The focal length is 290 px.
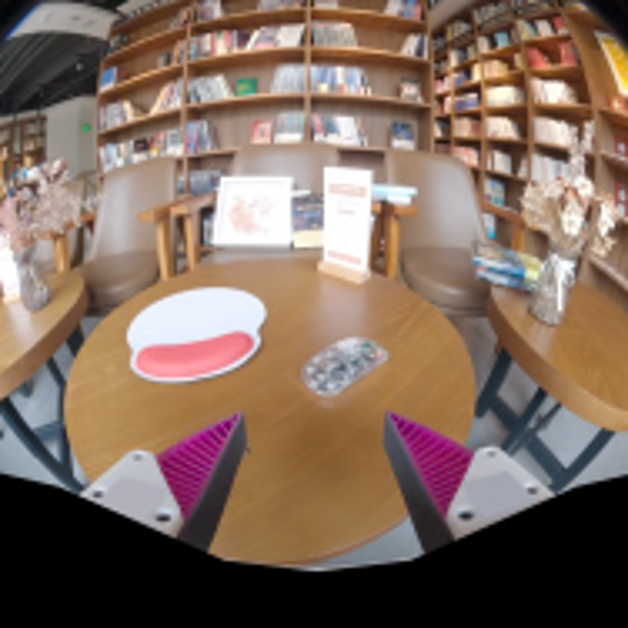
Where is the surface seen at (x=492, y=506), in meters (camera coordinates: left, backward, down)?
(-0.055, -0.061, 0.060)

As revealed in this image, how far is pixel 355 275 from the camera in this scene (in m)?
0.574

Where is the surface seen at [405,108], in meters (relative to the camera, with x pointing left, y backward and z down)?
(-0.710, -1.767, -1.588)

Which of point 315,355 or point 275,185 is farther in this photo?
point 275,185

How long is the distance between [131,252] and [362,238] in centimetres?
106.3

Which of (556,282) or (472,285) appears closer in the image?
(556,282)

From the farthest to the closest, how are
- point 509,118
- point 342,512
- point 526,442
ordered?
point 509,118 → point 526,442 → point 342,512

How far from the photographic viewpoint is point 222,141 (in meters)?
1.943

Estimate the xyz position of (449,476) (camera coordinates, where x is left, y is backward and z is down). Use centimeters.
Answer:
(-4.9, -8.7, 6.0)

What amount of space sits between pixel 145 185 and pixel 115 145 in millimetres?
1303

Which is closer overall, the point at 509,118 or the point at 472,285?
the point at 472,285

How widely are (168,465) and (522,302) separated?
0.668 metres

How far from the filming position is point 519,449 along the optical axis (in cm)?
71.1

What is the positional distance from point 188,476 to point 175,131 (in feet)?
7.703

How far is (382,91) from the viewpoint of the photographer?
1735mm

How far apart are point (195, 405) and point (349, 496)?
0.631 feet

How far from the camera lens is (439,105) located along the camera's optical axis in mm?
3275

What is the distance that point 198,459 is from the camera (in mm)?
103

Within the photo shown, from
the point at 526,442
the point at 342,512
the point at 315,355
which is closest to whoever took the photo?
the point at 342,512

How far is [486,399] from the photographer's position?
0.838m

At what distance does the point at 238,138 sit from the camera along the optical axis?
1.942 metres

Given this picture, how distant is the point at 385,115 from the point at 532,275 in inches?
76.66

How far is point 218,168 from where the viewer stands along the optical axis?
2053 millimetres
